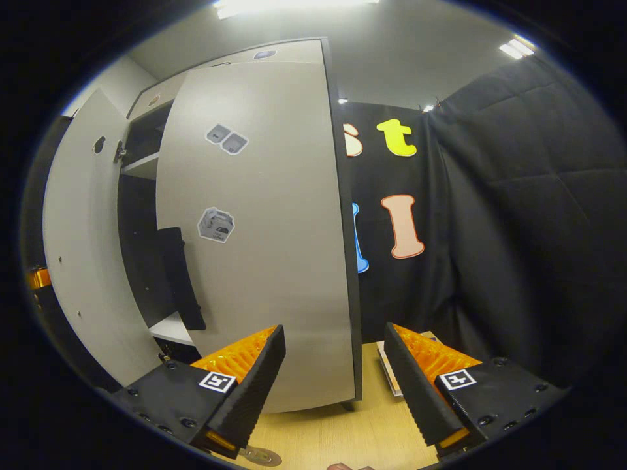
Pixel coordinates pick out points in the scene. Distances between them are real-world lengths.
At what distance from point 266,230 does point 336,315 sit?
177mm

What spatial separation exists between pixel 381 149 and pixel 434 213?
441mm

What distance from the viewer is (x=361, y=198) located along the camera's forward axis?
0.85 m

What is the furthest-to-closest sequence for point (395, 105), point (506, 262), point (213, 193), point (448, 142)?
1. point (395, 105)
2. point (448, 142)
3. point (506, 262)
4. point (213, 193)

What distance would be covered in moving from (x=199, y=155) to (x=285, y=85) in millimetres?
188

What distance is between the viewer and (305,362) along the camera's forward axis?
30.2cm

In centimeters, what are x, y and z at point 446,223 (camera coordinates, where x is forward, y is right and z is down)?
(85.7, 63.8, -6.7)

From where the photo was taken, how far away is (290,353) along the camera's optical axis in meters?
0.30

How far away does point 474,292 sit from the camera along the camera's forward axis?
2.182 ft

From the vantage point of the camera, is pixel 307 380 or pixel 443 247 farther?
pixel 443 247

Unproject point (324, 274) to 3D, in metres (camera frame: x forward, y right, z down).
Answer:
(0.287, 0.015, 0.063)

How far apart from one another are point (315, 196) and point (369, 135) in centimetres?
85.9

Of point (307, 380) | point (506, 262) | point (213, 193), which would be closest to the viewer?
point (213, 193)

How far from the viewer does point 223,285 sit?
27.5 cm

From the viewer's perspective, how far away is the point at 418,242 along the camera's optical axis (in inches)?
33.45

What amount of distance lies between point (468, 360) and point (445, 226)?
38.40 inches

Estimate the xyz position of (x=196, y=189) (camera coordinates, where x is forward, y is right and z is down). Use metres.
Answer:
(0.259, -0.168, -0.074)

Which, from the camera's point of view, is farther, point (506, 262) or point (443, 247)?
point (443, 247)

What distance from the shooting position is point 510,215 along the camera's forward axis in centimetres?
49.8

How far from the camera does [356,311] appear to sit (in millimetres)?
296

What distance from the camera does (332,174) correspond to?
27.5 cm

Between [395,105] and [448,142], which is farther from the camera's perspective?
[395,105]

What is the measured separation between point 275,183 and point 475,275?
2.893ft
